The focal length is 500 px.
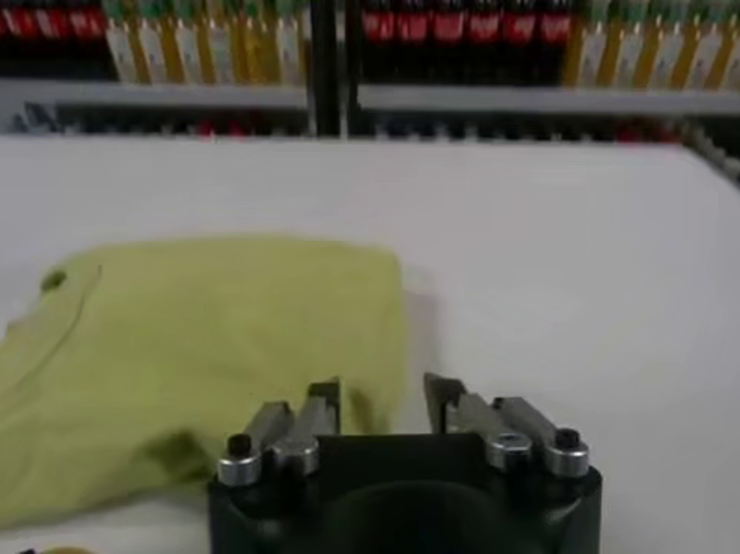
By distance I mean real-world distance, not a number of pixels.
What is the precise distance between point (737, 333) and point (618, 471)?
0.533 feet

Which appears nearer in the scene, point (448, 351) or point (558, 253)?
point (448, 351)

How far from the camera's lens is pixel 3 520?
0.234 metres

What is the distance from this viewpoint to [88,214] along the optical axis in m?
0.474

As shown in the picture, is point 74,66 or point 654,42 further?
point 74,66

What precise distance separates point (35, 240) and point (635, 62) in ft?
3.589

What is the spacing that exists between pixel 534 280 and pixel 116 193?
1.357 ft

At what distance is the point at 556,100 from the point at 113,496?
3.503ft

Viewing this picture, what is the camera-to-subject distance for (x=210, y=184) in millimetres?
525

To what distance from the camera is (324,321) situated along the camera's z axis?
0.305 m

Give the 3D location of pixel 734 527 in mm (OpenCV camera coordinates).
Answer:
(171, 117, 229)

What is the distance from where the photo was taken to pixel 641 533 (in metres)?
0.227

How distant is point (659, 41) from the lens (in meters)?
0.988

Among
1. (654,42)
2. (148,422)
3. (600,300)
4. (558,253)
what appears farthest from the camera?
(654,42)

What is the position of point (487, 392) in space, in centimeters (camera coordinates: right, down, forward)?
(7.0, 6.9, 29.7)

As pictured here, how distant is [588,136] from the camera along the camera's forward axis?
47.94 inches

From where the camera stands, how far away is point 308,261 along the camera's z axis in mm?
354

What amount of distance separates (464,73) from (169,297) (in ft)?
3.022

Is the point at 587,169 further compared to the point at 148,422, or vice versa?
the point at 587,169

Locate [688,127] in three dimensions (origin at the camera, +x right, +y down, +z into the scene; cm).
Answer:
(80.2, -37.7, 124.7)

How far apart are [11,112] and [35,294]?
1313 millimetres

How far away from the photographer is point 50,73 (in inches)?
43.84

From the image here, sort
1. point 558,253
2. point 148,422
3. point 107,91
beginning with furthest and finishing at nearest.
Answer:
point 107,91, point 558,253, point 148,422
